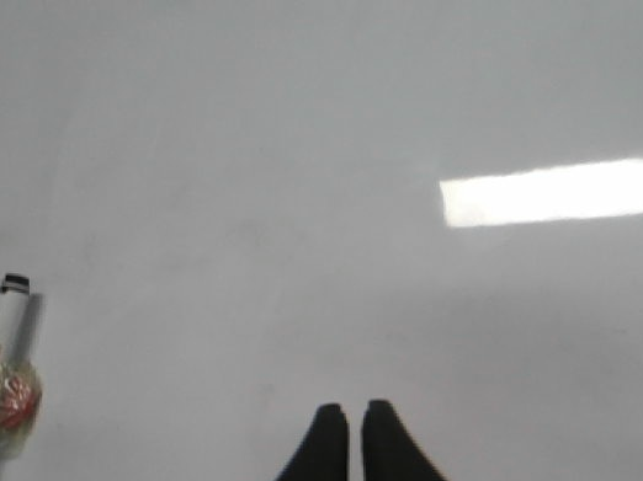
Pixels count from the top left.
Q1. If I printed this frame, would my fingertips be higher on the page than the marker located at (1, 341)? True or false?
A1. False

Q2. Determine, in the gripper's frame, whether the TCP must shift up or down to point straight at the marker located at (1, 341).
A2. Down

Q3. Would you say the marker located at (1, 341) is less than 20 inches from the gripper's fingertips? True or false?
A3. True

